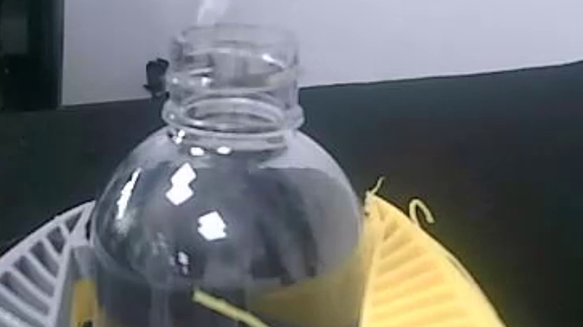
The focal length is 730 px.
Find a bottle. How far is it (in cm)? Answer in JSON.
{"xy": [228, 207], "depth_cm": 10.6}
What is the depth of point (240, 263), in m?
0.101
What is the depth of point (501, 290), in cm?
37.1
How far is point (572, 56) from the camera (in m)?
0.803
